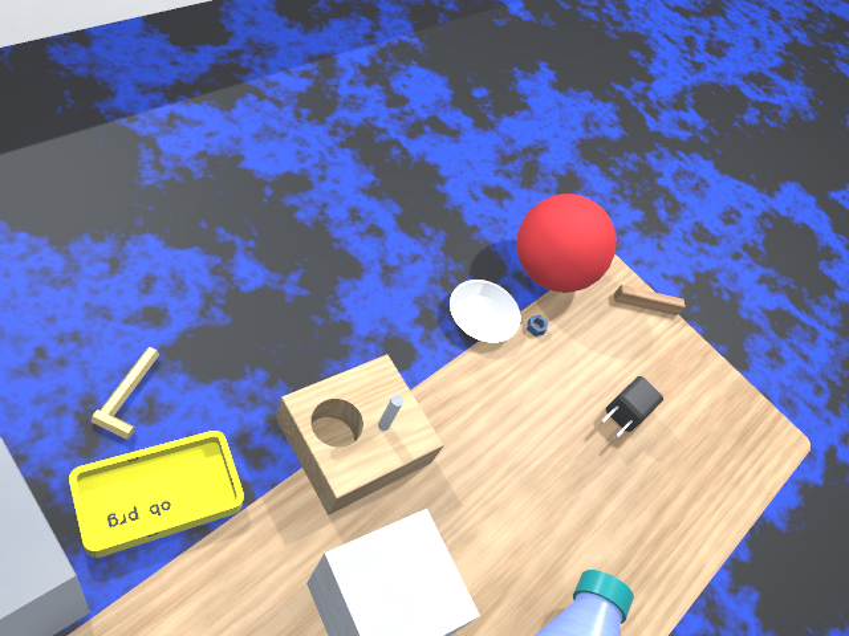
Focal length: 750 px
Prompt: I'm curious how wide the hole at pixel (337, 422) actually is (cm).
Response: 3.0

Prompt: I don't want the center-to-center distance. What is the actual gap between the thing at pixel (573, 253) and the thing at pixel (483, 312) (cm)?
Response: 2.0

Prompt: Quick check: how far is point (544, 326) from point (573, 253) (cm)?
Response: 5.7

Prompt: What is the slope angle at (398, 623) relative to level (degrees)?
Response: 0

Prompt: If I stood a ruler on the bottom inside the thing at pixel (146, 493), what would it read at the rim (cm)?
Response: 0.8

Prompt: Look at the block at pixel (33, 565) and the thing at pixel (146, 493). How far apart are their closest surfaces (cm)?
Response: 1.1

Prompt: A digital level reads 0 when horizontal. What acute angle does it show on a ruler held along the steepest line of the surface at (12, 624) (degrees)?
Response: 90

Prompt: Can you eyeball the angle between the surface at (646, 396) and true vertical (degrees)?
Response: 90

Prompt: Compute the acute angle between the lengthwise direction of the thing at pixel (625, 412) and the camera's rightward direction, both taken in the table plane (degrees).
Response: 45

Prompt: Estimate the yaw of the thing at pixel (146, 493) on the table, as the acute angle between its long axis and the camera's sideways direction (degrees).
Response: 24

